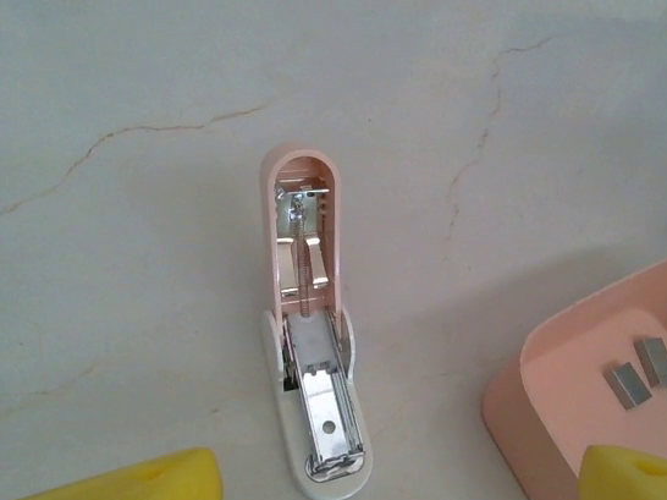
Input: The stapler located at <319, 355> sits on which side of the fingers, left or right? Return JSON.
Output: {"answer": "left"}
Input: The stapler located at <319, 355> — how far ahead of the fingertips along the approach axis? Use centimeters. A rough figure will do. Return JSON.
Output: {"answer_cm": 7}
